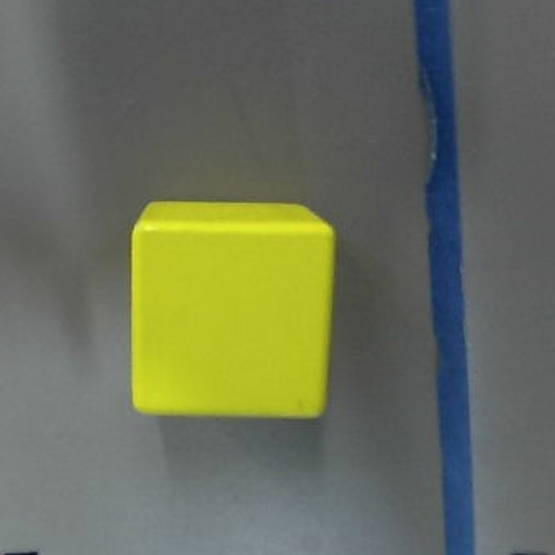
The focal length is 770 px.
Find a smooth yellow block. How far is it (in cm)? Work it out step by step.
Position in the image: (231, 277)
Endpoints: (133, 307), (331, 311)
Size in the image = √((331 − 133)² + (311 − 307)²) = 198 px
Actual size ≈ 4.9 cm
Distance = focal length × actual size ÷ size in the image = 770 × 4.9 ÷ 198 = 19.1 cm
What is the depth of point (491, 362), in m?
0.245
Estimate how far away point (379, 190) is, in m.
0.230
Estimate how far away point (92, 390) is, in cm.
24.9
